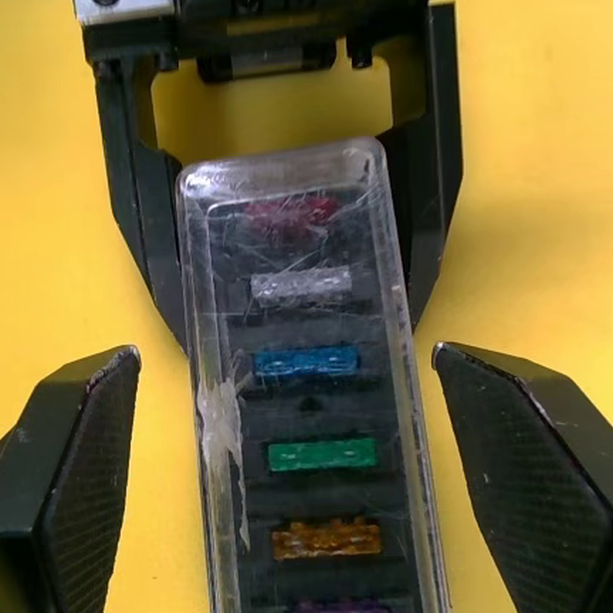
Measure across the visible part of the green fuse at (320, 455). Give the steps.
Actual span ≈ 2.0 cm
Endpoints: (268, 458), (374, 452)
Span in the image = √((374 - 268)² + (458 - 452)²) = 106 px
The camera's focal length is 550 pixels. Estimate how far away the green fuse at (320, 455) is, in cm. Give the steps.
Distance from the camera = focal length · actual span / span in the image = 550 · 2.0 / 106 = 10.4 cm
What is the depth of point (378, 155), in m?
0.110
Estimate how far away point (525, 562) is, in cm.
7.4
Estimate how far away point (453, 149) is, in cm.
12.5
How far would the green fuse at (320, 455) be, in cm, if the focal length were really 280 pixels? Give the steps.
Distance from the camera = focal length · actual span / span in the image = 280 · 2.0 / 106 = 5.3 cm
